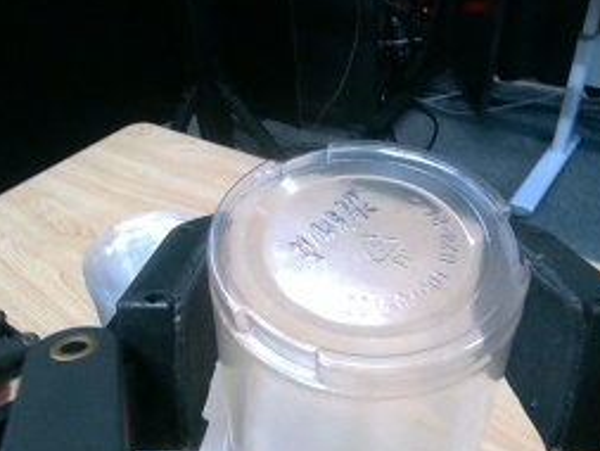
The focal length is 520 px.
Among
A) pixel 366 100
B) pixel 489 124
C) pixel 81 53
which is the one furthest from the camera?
pixel 489 124

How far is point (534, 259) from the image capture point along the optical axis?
0.281ft

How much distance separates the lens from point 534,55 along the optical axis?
1.994 metres

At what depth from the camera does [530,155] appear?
170.1 centimetres

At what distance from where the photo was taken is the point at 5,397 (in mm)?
244

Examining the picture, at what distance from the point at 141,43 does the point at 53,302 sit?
113.0cm

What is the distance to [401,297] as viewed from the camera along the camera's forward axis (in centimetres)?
8.0

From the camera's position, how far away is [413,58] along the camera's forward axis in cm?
188.7

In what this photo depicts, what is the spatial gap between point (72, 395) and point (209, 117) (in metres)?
1.659

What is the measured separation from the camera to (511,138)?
1791mm

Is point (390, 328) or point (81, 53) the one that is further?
point (81, 53)

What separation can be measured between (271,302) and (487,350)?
0.109ft

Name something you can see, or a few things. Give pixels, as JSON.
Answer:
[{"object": "single clear cup", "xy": [364, 305]}]

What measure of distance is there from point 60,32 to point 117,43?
6.61 inches

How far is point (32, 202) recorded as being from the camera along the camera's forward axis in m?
0.563

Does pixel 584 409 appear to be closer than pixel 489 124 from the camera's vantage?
Yes

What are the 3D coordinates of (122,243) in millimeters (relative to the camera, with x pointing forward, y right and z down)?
(192, -66, 7)

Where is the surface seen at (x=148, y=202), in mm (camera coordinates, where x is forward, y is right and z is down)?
(545, -160, -24)
